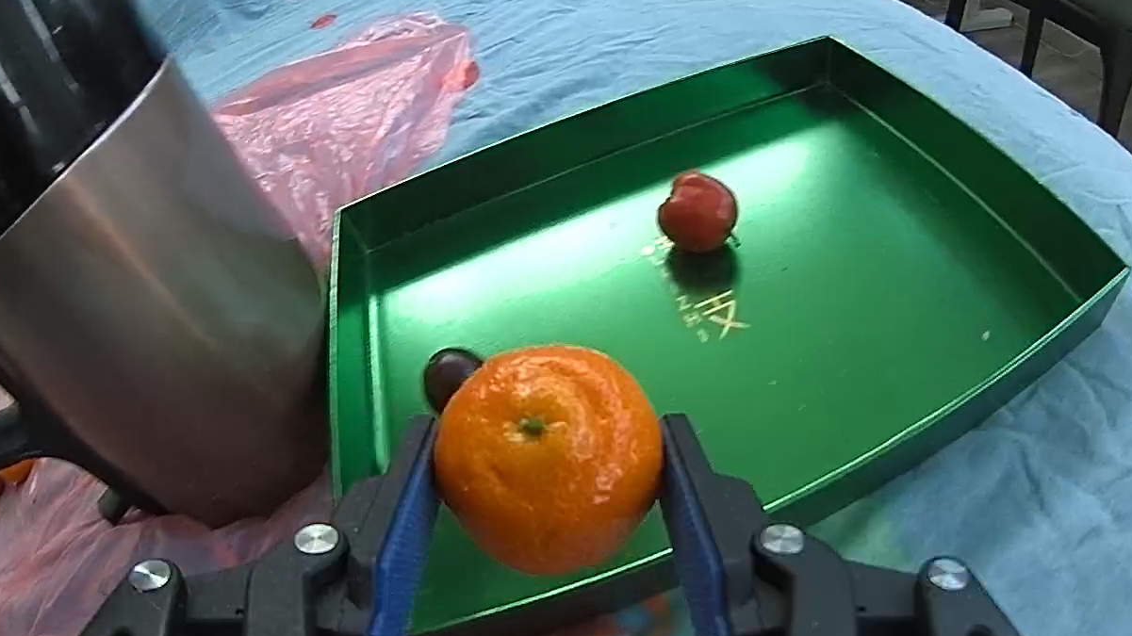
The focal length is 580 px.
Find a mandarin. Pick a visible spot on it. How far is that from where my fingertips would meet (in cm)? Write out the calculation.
Where the fingertips would meet: pixel (551, 439), depth ≈ 12.9 cm
Mandarin: pixel (548, 455), depth ≈ 9.3 cm
Ahead = object depth − fingertip depth = 9.3 − 12.9 = -3.6 cm
Right of the fingertips ≈ -0.1 cm
Down from the fingertips ≈ -0.7 cm
Straight-line distance = √(ahead² + right² + down²) = √((-3.6)² + (-0.1)² + (-0.7)²) = 3.7 cm
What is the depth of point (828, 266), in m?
0.221
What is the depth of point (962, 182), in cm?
22.6
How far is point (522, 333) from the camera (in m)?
0.240
